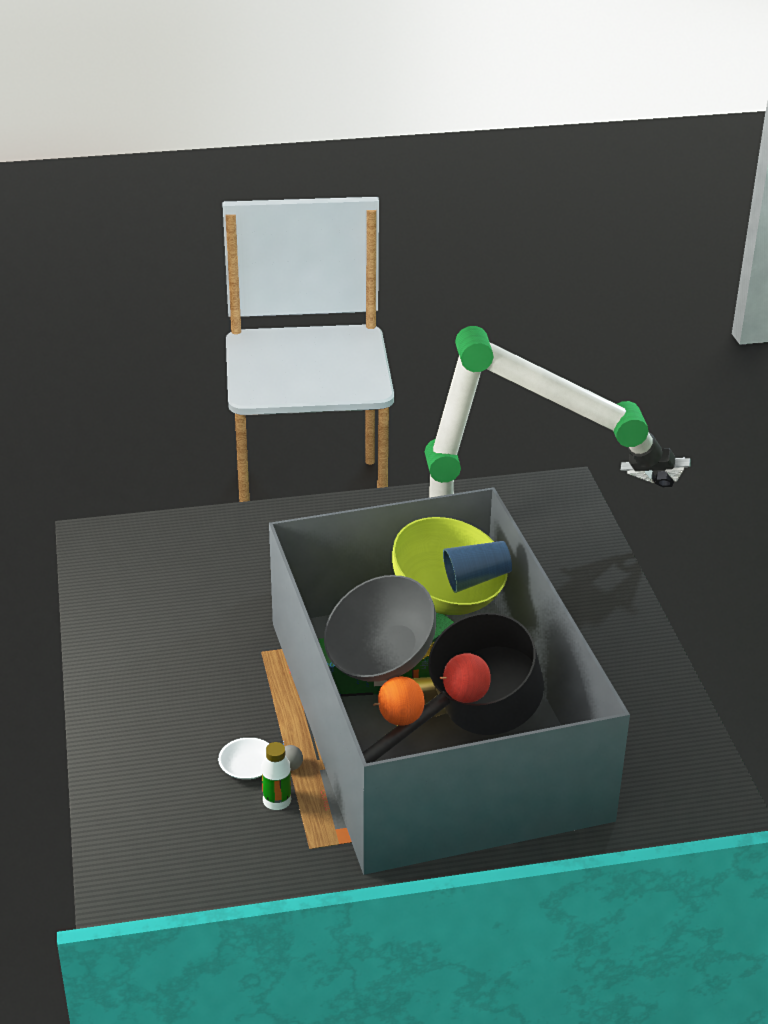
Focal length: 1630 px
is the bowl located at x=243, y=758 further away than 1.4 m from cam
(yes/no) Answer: yes
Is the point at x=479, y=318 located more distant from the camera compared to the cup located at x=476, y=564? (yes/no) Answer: yes
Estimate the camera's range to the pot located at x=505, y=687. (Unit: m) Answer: 2.60
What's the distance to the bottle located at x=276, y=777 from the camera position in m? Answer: 2.46
